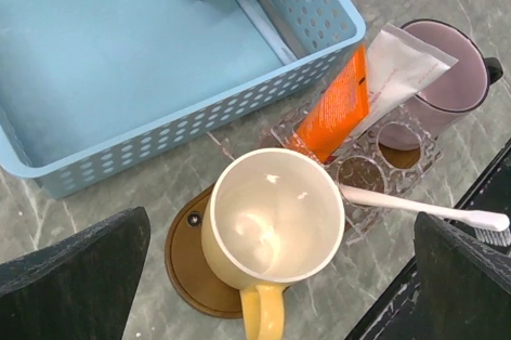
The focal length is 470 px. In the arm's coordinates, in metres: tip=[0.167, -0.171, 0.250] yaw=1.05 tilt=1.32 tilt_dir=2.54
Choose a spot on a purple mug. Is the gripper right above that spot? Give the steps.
Purple mug: at (454, 94)
Where the gripper would land: (198, 307)
Offset right in the picture ≈ 0.199 m
Offset up in the picture ≈ 0.184 m
Picture right, in the arm's axes = (cos(yaw), sin(yaw)) = (cos(1.05), sin(1.05)) = (0.498, 0.867)
Picture up, in the arm's axes = (-sin(yaw), cos(yaw)) = (-0.867, 0.498)
Move = offset right · picture right + offset up · picture up = 0.199 · (0.498, 0.867) + 0.184 · (-0.867, 0.498) = (-0.060, 0.264) m
New position = tip + move = (0.167, -0.171) + (-0.060, 0.264) = (0.107, 0.093) m
Distance to move = √((-0.060)² + 0.264²) = 0.271 m
Lined up (within 0.02 m)? 0.271 ≥ 0.02, so no
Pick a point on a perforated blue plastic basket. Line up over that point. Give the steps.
Perforated blue plastic basket: at (106, 66)
Where the gripper would land: (198, 307)
Offset right in the picture ≈ -0.096 m
Offset up in the picture ≈ 0.198 m
Picture right, in the arm's axes = (cos(yaw), sin(yaw)) = (cos(1.05), sin(1.05)) = (0.498, 0.867)
Picture up, in the arm's axes = (-sin(yaw), cos(yaw)) = (-0.867, 0.498)
Move = offset right · picture right + offset up · picture up = -0.096 · (0.498, 0.867) + 0.198 · (-0.867, 0.498) = (-0.219, 0.015) m
New position = tip + move = (0.167, -0.171) + (-0.219, 0.015) = (-0.052, -0.156) m
Distance to move = √((-0.219)² + 0.015²) = 0.220 m
Already lined up (within 0.02 m)? 0.220 ≥ 0.02, so no
